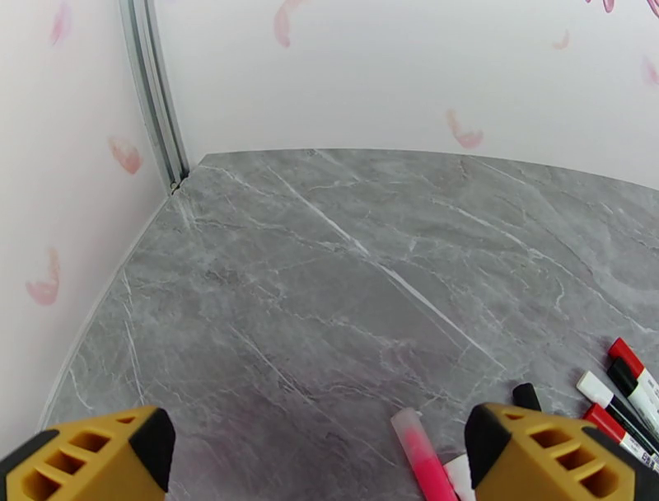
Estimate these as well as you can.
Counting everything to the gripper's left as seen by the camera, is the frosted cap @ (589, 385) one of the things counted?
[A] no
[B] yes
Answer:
A
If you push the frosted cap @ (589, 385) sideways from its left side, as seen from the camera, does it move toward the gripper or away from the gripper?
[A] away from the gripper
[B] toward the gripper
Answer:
A
